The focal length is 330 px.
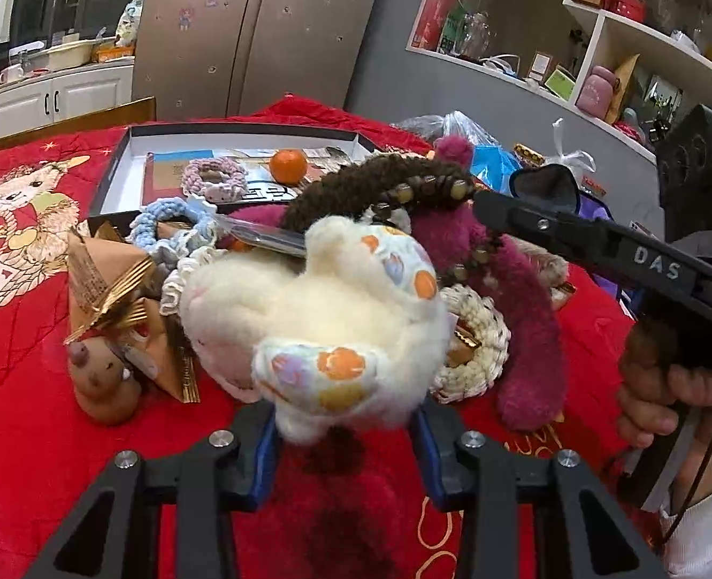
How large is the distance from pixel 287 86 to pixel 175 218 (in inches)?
48.34

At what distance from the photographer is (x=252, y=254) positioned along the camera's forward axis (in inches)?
4.69

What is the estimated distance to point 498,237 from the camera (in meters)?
0.181

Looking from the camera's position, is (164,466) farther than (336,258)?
No

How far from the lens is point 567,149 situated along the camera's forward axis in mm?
627

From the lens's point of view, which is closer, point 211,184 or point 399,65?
point 211,184

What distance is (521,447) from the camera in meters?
0.165

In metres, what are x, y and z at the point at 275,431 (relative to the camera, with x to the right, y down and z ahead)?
(-0.023, 0.041, 0.086)

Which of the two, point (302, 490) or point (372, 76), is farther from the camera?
point (372, 76)

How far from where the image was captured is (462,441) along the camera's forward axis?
0.251 feet

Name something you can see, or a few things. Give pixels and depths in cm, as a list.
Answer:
- gold paper parcel [107, 283]: 11.0 cm
- black-rimmed box [246, 130]: 35.9 cm
- white plush toy [331, 315]: 9.2 cm
- brown figurine [101, 379]: 10.0 cm

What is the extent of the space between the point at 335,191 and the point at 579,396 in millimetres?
240

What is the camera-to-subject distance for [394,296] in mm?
90

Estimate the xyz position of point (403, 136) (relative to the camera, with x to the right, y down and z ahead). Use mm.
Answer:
(97, -305, 602)

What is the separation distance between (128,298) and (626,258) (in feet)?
0.658

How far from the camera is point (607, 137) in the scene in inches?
20.71

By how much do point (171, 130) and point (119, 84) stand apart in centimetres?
136.2

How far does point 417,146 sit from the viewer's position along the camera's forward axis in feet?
1.859
